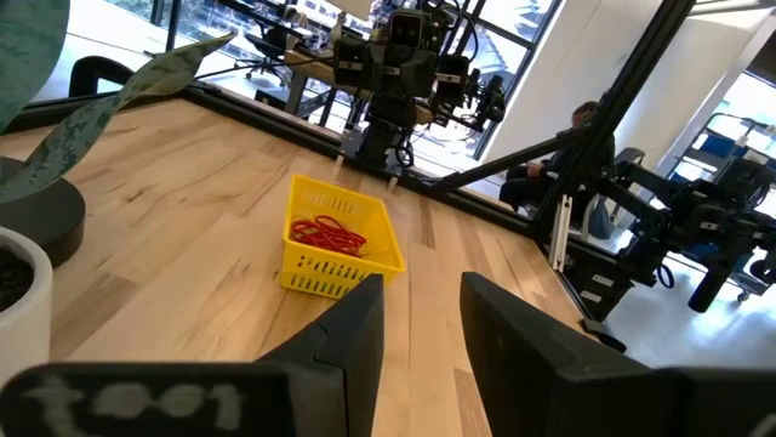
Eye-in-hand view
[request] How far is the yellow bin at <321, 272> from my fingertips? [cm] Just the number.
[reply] 25.1
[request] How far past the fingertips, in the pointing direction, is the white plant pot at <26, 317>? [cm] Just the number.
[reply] 5.0
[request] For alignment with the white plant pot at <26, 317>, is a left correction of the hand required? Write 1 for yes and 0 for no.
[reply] 1
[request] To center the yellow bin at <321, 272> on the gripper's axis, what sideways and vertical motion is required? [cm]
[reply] left 7.2 and down 10.5
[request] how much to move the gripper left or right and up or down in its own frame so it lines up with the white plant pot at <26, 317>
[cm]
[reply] left 17.2 and down 4.3
